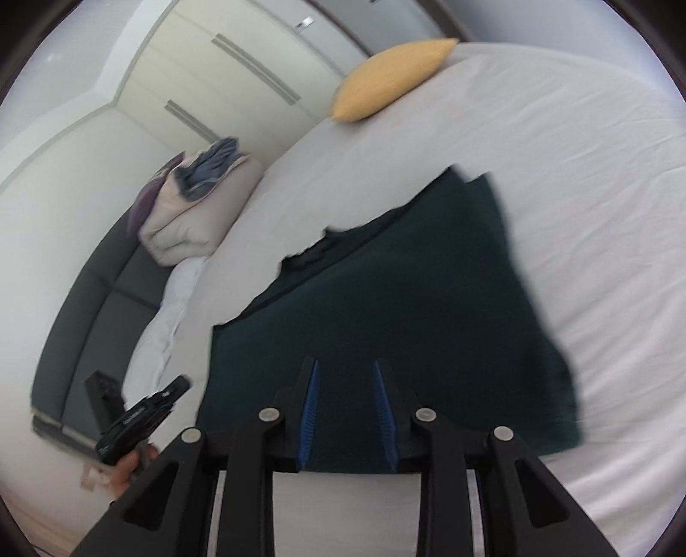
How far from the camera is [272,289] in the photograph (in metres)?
0.432

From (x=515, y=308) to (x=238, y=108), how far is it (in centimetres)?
257.2

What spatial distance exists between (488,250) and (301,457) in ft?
0.636

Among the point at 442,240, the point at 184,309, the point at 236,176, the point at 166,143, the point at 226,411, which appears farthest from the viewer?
the point at 166,143

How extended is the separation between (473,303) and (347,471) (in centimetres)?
15.8

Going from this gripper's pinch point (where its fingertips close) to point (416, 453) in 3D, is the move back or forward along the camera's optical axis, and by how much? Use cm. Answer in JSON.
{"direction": "back", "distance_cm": 6.5}

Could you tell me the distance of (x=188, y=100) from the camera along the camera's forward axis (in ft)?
5.264

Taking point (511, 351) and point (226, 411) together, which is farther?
point (226, 411)

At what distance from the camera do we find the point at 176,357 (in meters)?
0.759

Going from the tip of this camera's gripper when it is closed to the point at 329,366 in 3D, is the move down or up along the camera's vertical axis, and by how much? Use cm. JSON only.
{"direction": "down", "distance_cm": 2.7}

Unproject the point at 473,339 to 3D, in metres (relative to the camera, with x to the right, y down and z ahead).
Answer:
(0.087, 0.029, 0.162)

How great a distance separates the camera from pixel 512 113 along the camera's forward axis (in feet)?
0.789

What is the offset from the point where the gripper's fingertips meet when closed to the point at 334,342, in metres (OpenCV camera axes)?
(-0.011, 0.006, 0.118)

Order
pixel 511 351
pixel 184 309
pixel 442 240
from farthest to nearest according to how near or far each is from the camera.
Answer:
pixel 184 309
pixel 442 240
pixel 511 351

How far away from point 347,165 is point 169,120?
2561 millimetres

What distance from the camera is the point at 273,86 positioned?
1.647m

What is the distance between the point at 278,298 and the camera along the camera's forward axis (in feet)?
1.265

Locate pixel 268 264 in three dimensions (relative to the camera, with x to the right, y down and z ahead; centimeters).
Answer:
(-15.7, -6.7, 52.4)

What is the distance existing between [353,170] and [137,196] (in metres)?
1.248

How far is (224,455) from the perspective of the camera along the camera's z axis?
0.061 meters

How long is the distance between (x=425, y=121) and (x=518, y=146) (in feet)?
0.803

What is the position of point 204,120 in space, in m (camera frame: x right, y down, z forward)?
(-1.318, -1.665, 1.801)

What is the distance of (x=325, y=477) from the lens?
183 millimetres

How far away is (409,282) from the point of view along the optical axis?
222mm

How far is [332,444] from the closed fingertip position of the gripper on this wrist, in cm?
10.2

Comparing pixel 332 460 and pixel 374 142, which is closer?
pixel 332 460
